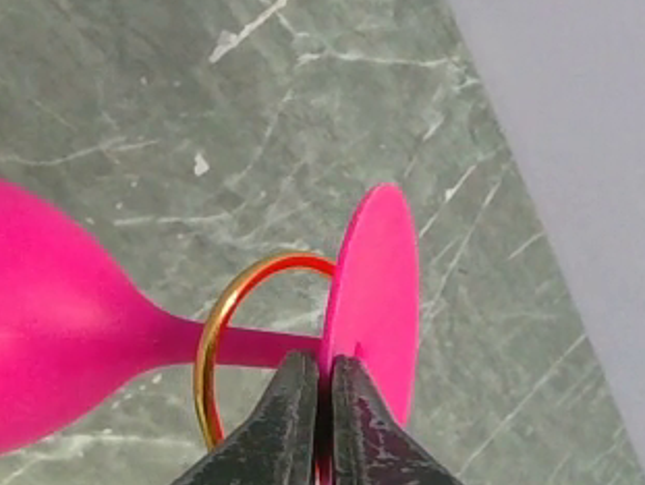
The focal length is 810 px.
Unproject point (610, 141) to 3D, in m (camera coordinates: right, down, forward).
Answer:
(0.236, -0.082, 0.664)

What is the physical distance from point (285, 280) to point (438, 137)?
0.19 meters

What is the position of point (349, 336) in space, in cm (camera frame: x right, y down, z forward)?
(0.5, 1.9, 16.0)

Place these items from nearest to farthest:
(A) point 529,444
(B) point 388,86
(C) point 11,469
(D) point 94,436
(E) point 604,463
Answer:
(C) point 11,469
(D) point 94,436
(B) point 388,86
(A) point 529,444
(E) point 604,463

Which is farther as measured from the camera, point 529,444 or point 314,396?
point 529,444

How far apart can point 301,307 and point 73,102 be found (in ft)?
0.71

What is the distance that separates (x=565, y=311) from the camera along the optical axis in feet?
2.73

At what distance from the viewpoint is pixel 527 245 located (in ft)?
2.54

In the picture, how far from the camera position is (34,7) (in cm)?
43.3

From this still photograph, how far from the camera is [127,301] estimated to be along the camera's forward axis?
0.18 meters

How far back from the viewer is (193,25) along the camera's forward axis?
1.643ft

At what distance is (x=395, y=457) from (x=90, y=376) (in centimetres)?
9.6

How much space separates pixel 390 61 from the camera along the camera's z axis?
0.62 metres

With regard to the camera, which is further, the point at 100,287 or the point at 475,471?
the point at 475,471

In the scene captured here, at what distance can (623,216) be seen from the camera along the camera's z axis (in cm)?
71.4

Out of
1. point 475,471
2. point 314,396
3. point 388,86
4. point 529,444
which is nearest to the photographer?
point 314,396

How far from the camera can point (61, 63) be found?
0.45 m

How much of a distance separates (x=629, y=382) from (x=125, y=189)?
634mm

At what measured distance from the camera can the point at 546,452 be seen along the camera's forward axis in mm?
833

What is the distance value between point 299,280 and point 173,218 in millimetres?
114

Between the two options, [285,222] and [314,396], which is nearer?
[314,396]

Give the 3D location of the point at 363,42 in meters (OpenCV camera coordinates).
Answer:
(0.031, -0.147, 0.602)

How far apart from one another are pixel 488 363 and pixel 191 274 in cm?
34.5
